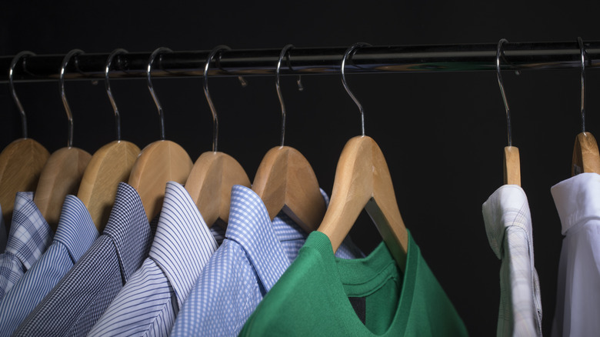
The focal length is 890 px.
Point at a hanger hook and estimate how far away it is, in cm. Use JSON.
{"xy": [501, 88], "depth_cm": 78.0}
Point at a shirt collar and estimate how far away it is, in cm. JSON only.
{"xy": [181, 240], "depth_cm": 71.3}
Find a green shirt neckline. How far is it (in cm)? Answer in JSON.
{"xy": [366, 281], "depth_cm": 80.3}
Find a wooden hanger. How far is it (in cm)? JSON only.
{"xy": [365, 190], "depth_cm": 77.3}
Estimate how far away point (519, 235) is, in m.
0.695
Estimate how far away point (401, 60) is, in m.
0.777
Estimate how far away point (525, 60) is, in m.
0.754
